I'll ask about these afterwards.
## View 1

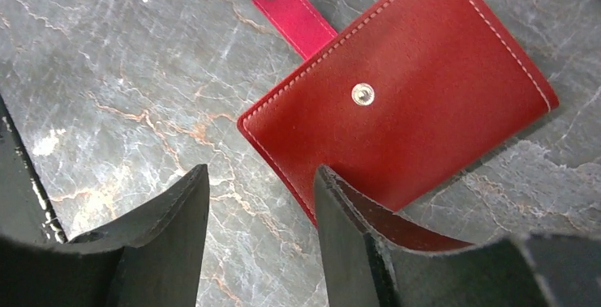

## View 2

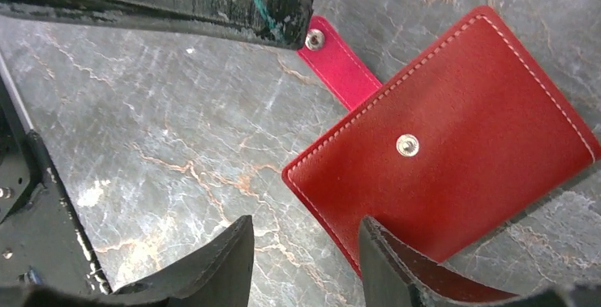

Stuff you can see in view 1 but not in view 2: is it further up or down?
down

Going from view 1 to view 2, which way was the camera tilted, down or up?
up

